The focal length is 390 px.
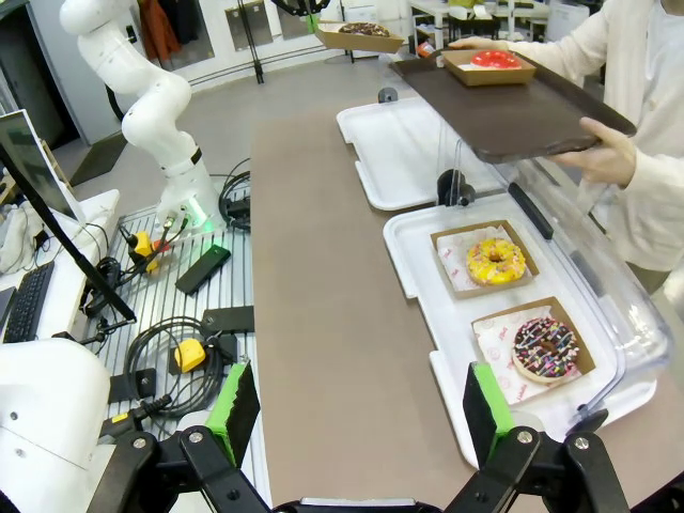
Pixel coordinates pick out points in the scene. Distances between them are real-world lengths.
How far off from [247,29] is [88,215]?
3.151 metres

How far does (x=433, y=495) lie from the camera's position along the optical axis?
15.46 inches

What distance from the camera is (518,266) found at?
0.555m

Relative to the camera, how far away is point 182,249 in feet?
3.230

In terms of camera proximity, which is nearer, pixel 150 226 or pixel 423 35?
pixel 150 226

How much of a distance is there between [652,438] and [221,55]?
14.093ft

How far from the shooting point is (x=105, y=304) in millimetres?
891

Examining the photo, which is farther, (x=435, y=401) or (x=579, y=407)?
(x=435, y=401)

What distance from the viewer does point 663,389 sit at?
403 mm

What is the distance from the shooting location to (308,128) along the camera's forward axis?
102.7 centimetres

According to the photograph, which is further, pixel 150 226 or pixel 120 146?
pixel 120 146

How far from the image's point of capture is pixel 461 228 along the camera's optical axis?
635mm

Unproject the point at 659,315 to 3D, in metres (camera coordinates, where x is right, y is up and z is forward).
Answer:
(0.340, -0.055, 0.312)

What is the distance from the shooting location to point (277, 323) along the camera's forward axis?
1.970 ft

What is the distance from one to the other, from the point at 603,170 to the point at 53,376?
657 millimetres

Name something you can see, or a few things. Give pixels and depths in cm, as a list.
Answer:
- desk [342,310]: 59.8 cm

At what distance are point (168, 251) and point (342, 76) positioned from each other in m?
2.969

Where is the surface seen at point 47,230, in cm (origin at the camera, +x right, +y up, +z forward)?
(-102.9, 11.9, 106.6)
